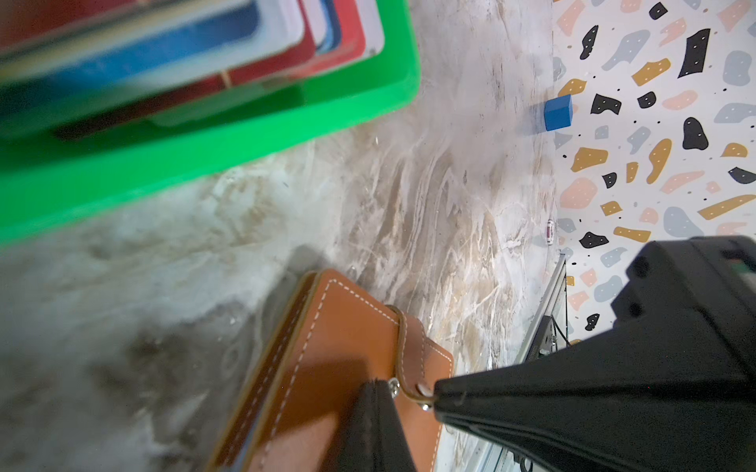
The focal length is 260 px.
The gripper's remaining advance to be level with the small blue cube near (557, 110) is 13.8 in.
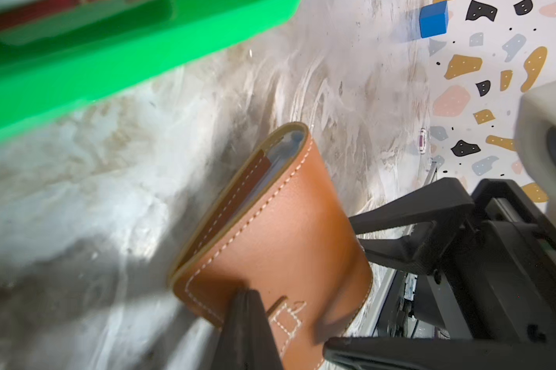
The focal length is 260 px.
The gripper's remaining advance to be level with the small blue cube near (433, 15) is 13.5 in.
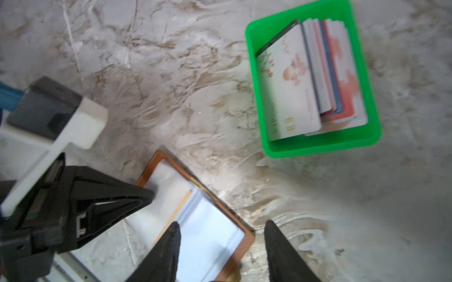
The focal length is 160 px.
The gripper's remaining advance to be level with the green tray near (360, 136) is 2.4 in.
